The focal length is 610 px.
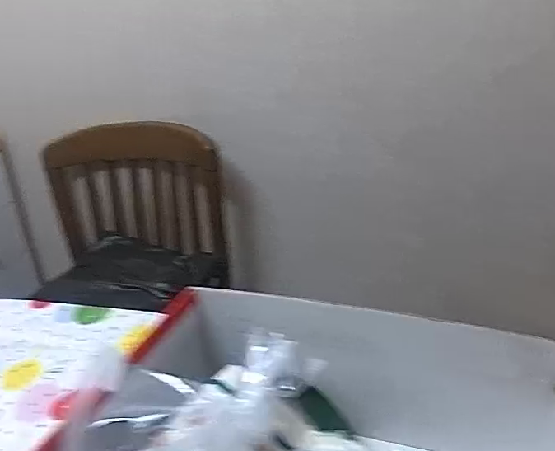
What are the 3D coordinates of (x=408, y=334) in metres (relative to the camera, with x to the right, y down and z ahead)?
(0.082, 0.066, 0.375)

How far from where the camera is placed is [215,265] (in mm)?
1199

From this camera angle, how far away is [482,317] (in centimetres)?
126.6

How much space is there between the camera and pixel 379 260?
126.8 cm

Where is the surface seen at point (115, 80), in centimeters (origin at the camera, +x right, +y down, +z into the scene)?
(-32.8, -31.1, 123.1)

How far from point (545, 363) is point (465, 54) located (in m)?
0.839

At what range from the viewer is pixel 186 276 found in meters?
1.164

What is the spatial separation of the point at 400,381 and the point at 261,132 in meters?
0.880

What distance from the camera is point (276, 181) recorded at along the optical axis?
1.251 m

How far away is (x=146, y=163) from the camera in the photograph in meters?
1.273

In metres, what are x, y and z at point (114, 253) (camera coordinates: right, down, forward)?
(-0.347, 0.053, 1.282)

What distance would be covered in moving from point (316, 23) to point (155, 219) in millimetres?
538

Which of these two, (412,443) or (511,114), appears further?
(511,114)

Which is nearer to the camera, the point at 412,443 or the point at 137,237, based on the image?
the point at 412,443

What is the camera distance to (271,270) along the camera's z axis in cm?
134.2

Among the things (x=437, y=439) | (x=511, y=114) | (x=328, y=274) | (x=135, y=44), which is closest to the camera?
(x=437, y=439)

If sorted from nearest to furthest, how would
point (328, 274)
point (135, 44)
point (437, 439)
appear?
point (437, 439), point (135, 44), point (328, 274)

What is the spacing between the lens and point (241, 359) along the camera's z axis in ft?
1.436

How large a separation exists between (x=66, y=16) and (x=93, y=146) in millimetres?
291

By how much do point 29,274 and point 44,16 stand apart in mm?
631

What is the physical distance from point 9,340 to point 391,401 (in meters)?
0.407

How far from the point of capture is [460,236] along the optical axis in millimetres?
1204
